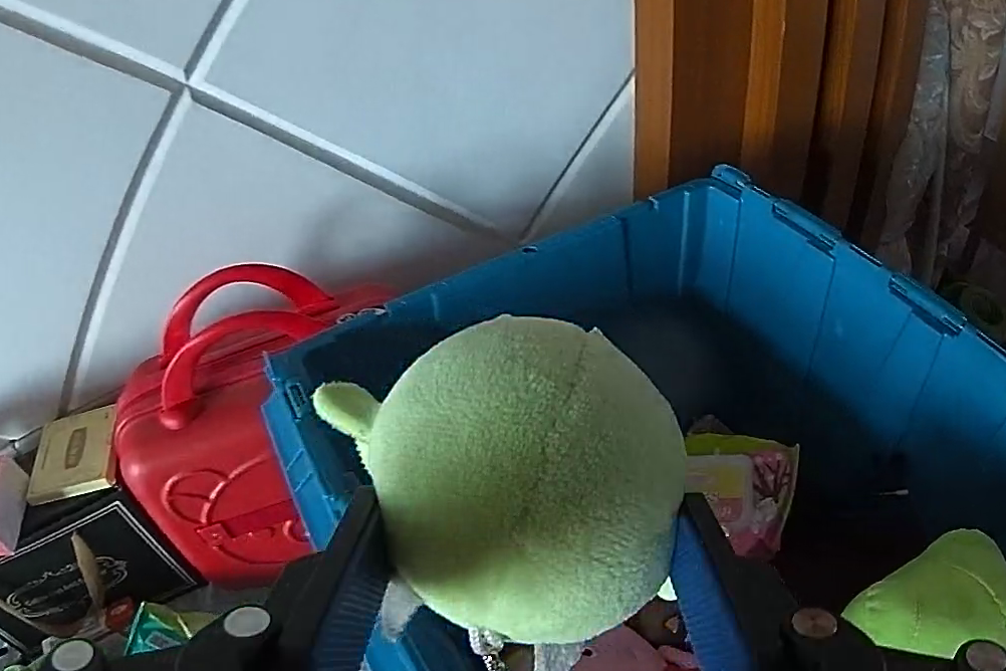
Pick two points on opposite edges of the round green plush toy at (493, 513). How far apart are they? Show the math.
Real size: about 5.8 cm
Edges: (389, 548), (684, 450)
Size in pixels = sqrt((684 - 389)^2 + (548 - 450)^2) = 311 px
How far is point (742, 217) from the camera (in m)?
0.498
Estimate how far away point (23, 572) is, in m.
0.422
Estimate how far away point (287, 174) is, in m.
0.539
